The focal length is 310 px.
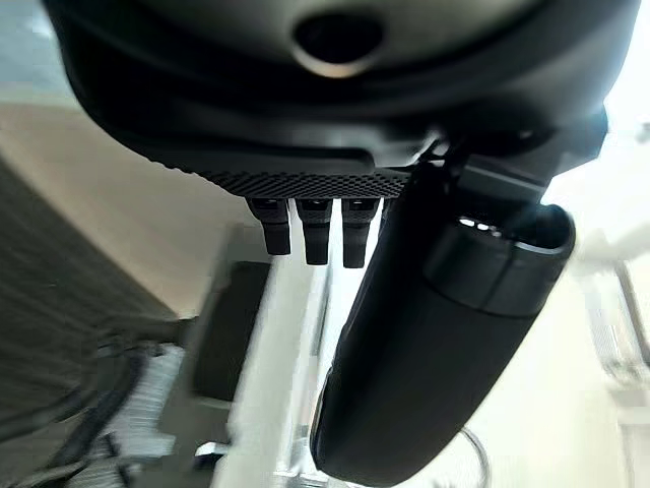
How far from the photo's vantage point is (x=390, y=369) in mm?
71

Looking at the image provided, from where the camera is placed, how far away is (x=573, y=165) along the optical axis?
0.05 m

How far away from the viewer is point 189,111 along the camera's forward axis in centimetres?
5.2

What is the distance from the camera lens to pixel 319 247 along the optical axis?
0.605ft

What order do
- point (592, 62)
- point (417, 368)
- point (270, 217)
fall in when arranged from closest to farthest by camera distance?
point (592, 62) < point (417, 368) < point (270, 217)

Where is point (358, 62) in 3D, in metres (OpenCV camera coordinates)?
(0.003, -0.029, 0.046)

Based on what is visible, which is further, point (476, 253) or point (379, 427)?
point (379, 427)

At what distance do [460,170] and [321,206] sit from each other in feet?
0.36

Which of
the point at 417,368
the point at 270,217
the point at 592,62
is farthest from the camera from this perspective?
the point at 270,217

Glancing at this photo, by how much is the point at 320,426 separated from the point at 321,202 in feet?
0.33

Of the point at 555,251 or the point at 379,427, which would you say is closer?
the point at 555,251

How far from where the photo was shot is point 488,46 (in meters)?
0.05

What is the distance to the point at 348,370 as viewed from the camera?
7.9cm

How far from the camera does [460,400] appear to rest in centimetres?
7.2

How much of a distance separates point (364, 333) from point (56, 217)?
1.15 meters

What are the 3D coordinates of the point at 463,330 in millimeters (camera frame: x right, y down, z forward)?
(25, 15, 63)

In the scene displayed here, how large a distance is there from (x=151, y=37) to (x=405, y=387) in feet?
0.27

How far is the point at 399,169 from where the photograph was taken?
0.248ft

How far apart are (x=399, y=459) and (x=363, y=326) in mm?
41

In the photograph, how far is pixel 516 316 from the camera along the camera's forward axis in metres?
0.06

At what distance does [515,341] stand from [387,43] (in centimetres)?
6.0

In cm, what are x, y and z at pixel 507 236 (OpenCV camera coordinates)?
(3.0, -0.4, 5.6)

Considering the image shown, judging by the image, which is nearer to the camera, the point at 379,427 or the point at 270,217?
the point at 379,427
